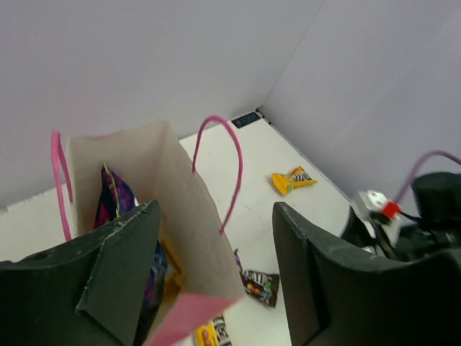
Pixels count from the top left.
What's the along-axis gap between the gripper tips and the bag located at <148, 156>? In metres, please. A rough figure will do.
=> 0.16
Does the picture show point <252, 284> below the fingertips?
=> yes
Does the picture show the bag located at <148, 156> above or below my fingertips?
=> above
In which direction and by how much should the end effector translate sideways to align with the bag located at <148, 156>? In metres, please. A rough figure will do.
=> 0.09 left
